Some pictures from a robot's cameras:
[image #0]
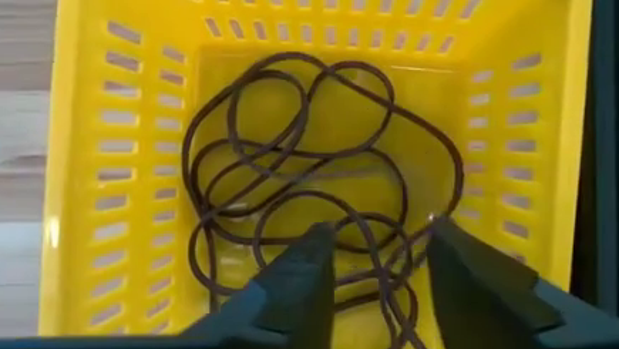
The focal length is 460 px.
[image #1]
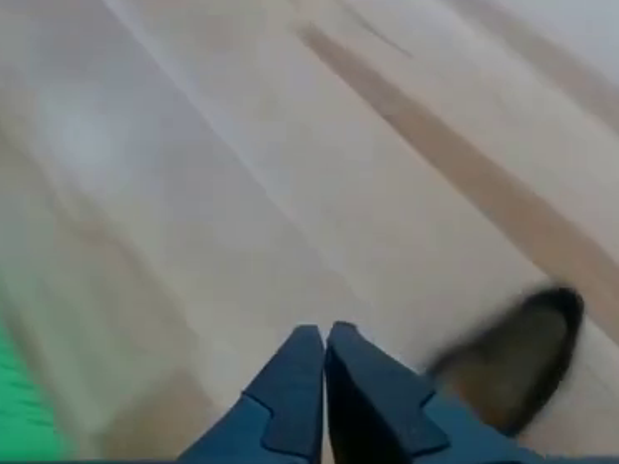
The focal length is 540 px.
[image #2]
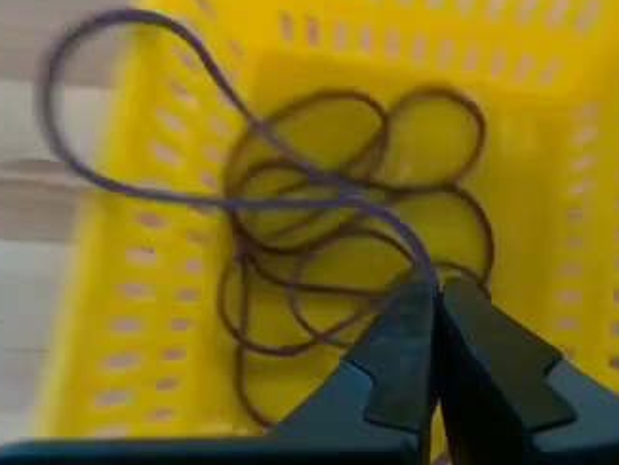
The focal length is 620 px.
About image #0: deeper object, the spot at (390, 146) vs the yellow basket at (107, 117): spot at (390, 146)
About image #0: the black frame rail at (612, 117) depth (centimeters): 13.3
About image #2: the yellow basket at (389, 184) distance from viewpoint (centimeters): 16.9
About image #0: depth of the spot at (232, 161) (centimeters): 15.6
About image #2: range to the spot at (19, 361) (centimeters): 17.1
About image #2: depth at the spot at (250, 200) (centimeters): 16.3
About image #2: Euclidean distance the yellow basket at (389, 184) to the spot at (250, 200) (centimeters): 3.8
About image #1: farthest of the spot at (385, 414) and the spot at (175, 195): spot at (175, 195)
